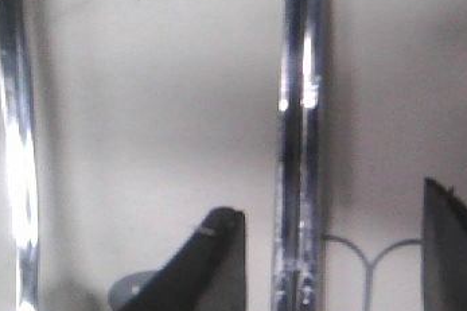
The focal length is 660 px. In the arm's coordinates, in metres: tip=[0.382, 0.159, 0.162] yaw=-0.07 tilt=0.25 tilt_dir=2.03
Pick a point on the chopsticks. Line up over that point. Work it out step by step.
Chopsticks: at (304, 102)
Going straight down, the gripper lands at: (364, 177)
Error right in the image ~ -0.013 m
Error up in the image ~ 0.019 m
Image right, in the arm's axes = (cos(yaw), sin(yaw)) = (cos(-0.07), sin(-0.07)) = (0.998, -0.070)
Image up, in the arm's axes = (-sin(yaw), cos(yaw)) = (0.070, 0.998)
Move = error right * image right + error up * image up = -0.013 * (0.998, -0.070) + 0.019 * (0.070, 0.998) = (-0.012, 0.020) m
New position = tip + move = (0.382, 0.159) + (-0.012, 0.020) = (0.370, 0.179) m
Distance to move = sqrt((-0.012)**2 + 0.020**2) = 0.023 m
Lined up to begin with (within 0.02 m)? 0.023 >= 0.02, so no
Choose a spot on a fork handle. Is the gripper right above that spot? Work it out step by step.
Fork handle: at (11, 62)
Going straight down, the gripper lands at: (364, 177)
Error right in the image ~ -0.082 m
Error up in the image ~ 0.030 m
Image right, in the arm's axes = (cos(yaw), sin(yaw)) = (cos(-0.07), sin(-0.07)) = (0.998, -0.070)
Image up, in the arm's axes = (-sin(yaw), cos(yaw)) = (0.070, 0.998)
Move = error right * image right + error up * image up = -0.082 * (0.998, -0.070) + 0.030 * (0.070, 0.998) = (-0.080, 0.036) m
New position = tip + move = (0.382, 0.159) + (-0.080, 0.036) = (0.302, 0.195) m
Distance to move = sqrt((-0.080)**2 + 0.036**2) = 0.088 m
Lined up (within 0.02 m)? 0.088 >= 0.02, so no
